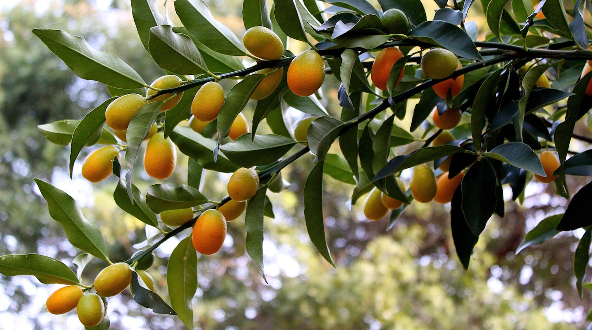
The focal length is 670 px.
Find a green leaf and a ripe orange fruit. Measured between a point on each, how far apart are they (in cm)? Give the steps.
Green leaf: pixel (89, 60), depth ≈ 44.0 cm
Ripe orange fruit: pixel (209, 232), depth ≈ 47.2 cm
Gap across the image ≈ 13.8 cm
Depth gap = 47.2 − 44.0 = 3.2 cm
Total distance = √(gap across the image² + depth gap²) = √(13.8² + 3.2²) = 14.2 cm
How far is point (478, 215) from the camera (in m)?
0.454
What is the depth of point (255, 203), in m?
0.494
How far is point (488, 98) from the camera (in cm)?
48.8
